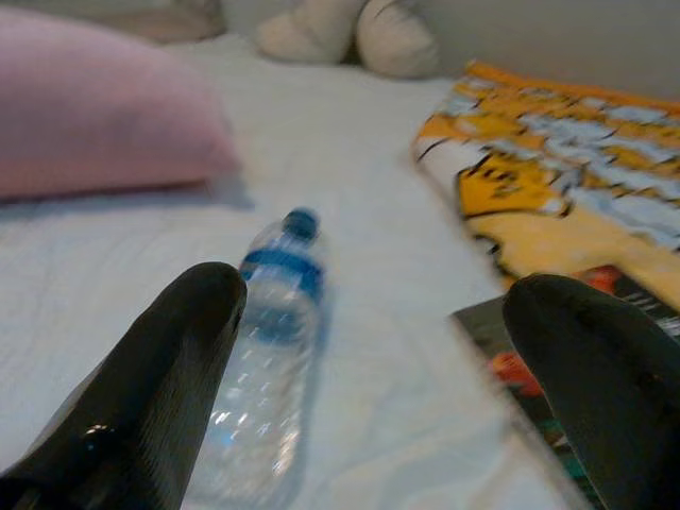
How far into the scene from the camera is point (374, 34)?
1.019 meters

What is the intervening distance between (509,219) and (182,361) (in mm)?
386

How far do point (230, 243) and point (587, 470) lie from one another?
34.3 centimetres

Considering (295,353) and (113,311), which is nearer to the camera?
(295,353)

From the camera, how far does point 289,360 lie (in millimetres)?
256

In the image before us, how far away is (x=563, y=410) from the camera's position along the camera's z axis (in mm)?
83

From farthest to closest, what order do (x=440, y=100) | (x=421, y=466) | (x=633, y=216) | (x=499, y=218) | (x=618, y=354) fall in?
(x=440, y=100), (x=633, y=216), (x=499, y=218), (x=421, y=466), (x=618, y=354)

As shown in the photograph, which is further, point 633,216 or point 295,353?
point 633,216

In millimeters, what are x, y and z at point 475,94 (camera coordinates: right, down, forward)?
(290, -343, 929)

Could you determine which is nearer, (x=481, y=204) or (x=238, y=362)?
(x=238, y=362)

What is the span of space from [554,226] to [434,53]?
789mm

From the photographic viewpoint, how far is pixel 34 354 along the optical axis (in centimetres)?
27.3

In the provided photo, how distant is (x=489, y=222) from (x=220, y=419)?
30.0 cm

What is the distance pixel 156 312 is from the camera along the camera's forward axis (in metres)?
0.076

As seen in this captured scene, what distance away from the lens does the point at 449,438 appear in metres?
0.244

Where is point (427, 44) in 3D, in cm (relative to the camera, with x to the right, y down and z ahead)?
(20.5, -49.4, 101.6)

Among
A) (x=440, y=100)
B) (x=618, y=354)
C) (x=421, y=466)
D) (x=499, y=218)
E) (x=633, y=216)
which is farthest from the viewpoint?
(x=440, y=100)

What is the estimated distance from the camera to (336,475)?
22.4cm

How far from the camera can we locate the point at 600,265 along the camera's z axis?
344 millimetres

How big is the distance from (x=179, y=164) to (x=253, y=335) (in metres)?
0.216

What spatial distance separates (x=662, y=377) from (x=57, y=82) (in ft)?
1.388

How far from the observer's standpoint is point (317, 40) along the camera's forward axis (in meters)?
1.075

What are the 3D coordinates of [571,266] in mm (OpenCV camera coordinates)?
(185, 10, 347)
